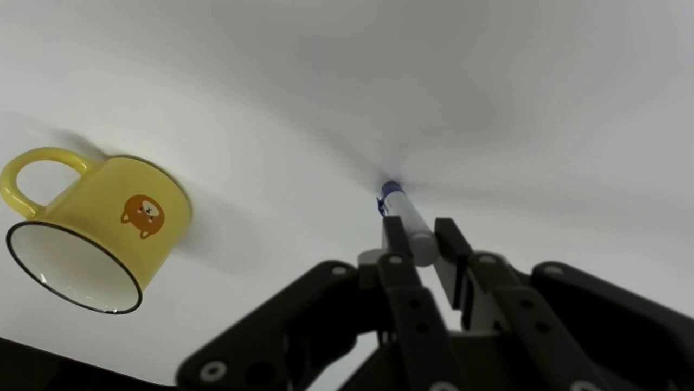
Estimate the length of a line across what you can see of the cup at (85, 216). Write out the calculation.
Physical size ≈ 12.5 cm
Edge pixels: (5, 166), (162, 265)
Apparent size = √((162 - 5)² + (265 - 166)²) = 186 px
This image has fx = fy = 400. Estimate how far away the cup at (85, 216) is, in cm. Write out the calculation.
Distance from the camera = focal length × physical size / apparent size = 400 × 12.5 / 186 = 26.9 cm
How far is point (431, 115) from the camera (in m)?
0.24
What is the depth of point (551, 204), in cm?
26.9
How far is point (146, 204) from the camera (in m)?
0.28
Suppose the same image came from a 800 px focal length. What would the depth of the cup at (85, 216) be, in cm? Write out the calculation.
Distance from the camera = focal length × physical size / apparent size = 800 × 12.5 / 186 = 53.8 cm
